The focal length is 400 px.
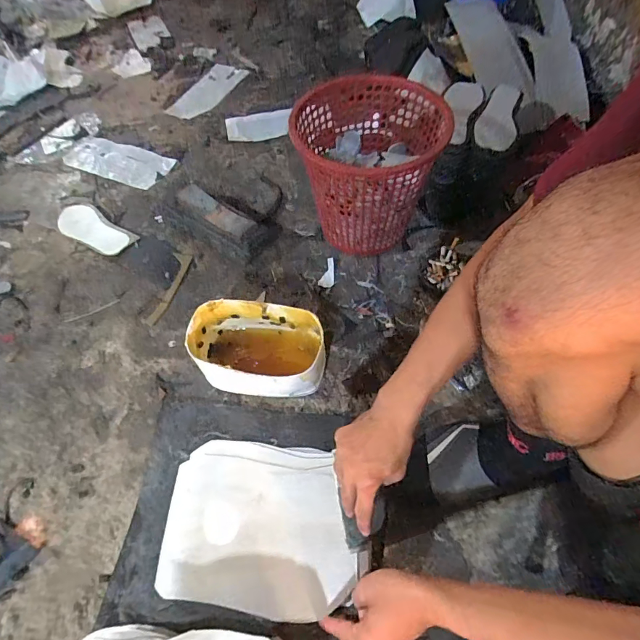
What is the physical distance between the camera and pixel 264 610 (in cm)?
49.2

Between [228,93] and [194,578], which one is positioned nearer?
[194,578]

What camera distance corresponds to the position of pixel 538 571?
0.506 meters

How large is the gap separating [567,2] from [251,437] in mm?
1358

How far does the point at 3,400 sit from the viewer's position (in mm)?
681

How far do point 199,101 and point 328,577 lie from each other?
123.2 centimetres

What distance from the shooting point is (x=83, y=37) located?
143.1 cm

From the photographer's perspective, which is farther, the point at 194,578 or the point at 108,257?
the point at 108,257

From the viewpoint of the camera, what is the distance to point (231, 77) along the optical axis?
120.9 centimetres

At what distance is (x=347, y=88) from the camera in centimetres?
71.5

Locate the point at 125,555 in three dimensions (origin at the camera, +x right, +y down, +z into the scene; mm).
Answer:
(-262, 318, 543)

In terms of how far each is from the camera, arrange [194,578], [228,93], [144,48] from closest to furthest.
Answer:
[194,578] < [228,93] < [144,48]

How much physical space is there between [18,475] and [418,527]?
59.6 centimetres

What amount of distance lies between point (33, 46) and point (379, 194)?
1.503 metres

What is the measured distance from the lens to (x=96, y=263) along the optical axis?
837 millimetres

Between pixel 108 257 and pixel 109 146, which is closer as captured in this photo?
pixel 108 257

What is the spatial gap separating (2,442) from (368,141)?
80.8cm

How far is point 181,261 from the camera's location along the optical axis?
0.828m

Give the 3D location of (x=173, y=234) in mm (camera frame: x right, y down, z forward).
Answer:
(-314, -182, 857)

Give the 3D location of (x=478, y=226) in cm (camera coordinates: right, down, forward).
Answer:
(34.2, -20.1, 86.5)

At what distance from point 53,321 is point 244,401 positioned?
0.419 m

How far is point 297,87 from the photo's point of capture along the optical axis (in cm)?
125.6

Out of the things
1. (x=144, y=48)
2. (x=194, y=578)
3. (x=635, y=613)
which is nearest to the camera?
(x=635, y=613)
